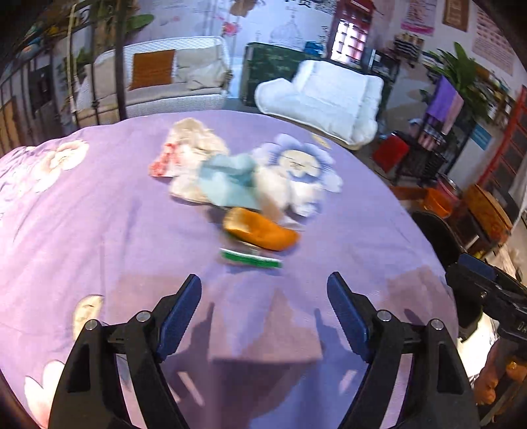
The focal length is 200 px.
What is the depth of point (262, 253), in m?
0.19
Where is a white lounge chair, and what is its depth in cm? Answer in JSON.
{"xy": [323, 98], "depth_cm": 138.8}
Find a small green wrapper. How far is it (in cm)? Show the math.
Location: (251, 259)
Endpoints: (220, 253), (282, 266)
Span in the image = √((282 - 220)² + (266 - 253)²) = 63 px
Real span ≈ 5.5 cm
Distance from the camera = focal length · real span / span in the image = 200 · 5.5 / 63 = 17.5 cm
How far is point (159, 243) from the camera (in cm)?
17.5
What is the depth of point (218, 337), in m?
0.13
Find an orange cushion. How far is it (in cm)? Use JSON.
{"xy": [158, 79], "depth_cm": 110.2}
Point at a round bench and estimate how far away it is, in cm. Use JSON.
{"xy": [98, 231], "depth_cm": 16.4}
